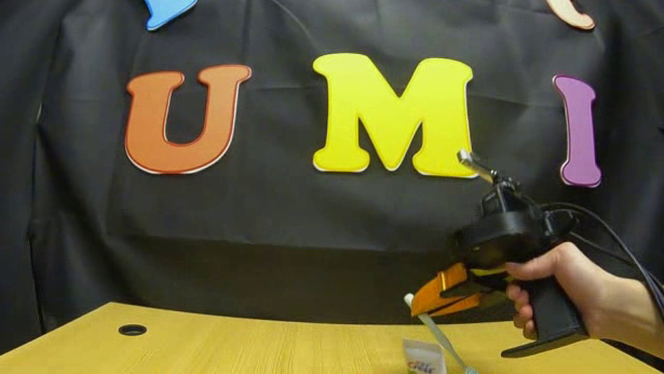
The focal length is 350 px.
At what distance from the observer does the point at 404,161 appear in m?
0.696

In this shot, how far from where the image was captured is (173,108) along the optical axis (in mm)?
696

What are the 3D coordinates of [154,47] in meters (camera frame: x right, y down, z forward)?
(-0.409, -0.418, 0.717)

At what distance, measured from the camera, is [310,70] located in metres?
0.715

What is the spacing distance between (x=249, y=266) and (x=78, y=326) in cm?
36.5

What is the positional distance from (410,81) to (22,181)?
34.96 inches

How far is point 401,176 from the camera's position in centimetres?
69.0

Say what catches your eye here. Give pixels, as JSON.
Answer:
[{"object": "toothbrush", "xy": [445, 343]}]

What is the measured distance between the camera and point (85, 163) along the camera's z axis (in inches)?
24.55

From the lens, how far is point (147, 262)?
25.47 inches

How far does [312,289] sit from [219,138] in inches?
15.74

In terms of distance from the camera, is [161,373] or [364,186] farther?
[364,186]

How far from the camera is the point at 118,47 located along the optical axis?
69.1 cm

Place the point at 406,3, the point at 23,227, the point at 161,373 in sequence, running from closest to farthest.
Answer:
1. the point at 161,373
2. the point at 23,227
3. the point at 406,3

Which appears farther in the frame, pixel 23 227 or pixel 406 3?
pixel 406 3

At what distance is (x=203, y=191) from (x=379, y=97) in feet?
1.404

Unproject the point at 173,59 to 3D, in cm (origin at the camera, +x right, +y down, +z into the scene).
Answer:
(-35.4, -36.1, 71.4)

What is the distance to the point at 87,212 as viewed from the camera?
2.041 feet
